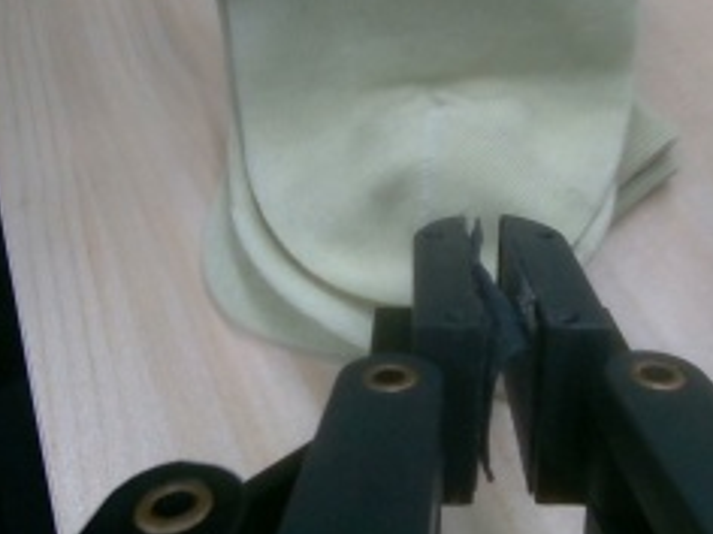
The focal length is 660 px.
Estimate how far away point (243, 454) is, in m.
0.121
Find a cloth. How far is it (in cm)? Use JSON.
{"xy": [433, 28], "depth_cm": 10.5}
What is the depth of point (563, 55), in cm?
11.2
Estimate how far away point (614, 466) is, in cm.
6.6
